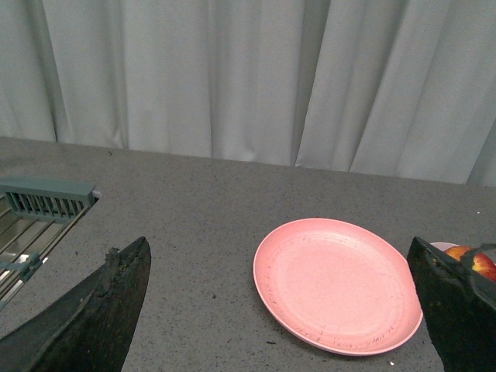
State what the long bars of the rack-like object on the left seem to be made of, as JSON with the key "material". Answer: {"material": "metal"}
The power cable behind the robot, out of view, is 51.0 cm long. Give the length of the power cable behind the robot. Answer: 51.0 cm
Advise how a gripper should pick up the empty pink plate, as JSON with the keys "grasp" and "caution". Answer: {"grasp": "pinch the rim from one side", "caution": "keep it level and don't squeeze too hard"}
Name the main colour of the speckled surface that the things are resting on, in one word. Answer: Grey
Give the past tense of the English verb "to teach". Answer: Taught
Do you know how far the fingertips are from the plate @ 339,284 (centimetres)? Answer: 37.5 centimeters
